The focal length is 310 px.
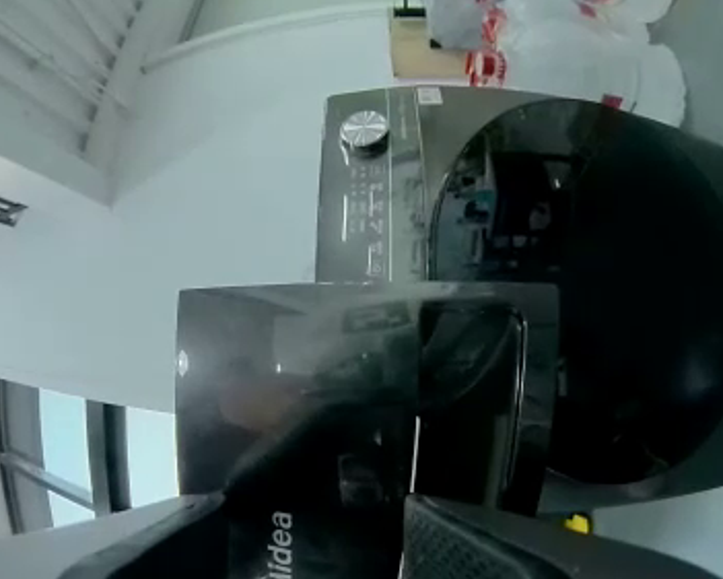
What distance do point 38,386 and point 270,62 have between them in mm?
2554

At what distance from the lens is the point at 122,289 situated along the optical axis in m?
1.421

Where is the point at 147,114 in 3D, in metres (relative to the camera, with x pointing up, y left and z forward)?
(1.189, 1.311, 1.644)

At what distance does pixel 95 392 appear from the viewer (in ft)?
4.355

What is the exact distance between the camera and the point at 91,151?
1.533 meters

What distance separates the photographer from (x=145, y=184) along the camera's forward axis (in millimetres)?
1532

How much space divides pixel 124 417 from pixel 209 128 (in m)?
1.892

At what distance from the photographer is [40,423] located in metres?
1.636

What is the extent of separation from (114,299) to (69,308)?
0.432 m

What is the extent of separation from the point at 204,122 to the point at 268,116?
0.393 metres

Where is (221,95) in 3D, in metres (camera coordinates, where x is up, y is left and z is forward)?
(1.153, 0.762, 1.599)

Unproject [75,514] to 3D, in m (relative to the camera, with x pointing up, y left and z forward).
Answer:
(-1.705, 2.243, 1.425)

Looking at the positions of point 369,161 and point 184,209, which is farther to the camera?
point 184,209

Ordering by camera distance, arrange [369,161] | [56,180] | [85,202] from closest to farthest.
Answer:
[369,161]
[56,180]
[85,202]

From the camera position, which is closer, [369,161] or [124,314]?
[369,161]

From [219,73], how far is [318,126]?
2.741 feet

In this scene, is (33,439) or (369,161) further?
(33,439)

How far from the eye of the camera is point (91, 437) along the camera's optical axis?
1463mm

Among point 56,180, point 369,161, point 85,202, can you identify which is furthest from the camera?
point 85,202

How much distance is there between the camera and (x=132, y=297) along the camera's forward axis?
1406 millimetres

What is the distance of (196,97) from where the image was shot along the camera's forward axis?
161.9 cm

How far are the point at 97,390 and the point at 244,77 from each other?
200.4 centimetres

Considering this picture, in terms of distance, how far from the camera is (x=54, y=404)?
164.1 cm
